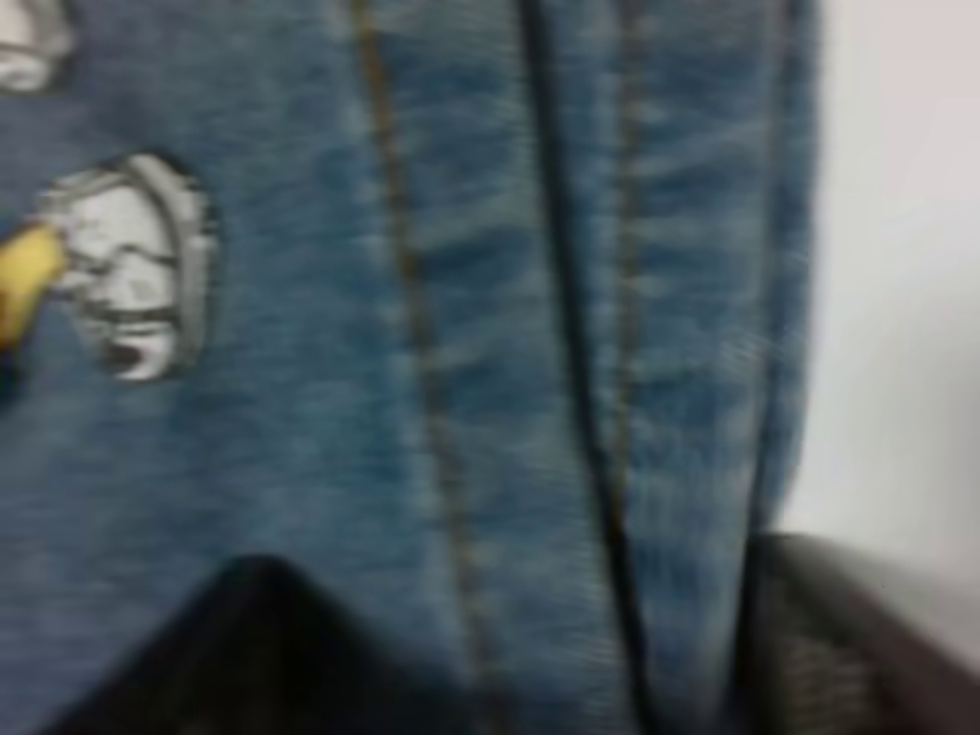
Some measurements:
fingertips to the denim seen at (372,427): 3.1 cm
